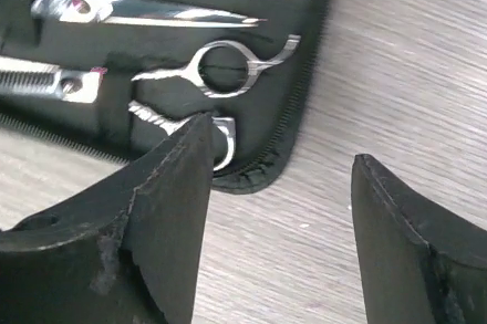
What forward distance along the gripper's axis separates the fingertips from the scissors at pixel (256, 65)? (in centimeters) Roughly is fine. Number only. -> 6
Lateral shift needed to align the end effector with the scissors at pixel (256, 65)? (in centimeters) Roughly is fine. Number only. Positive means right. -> -1
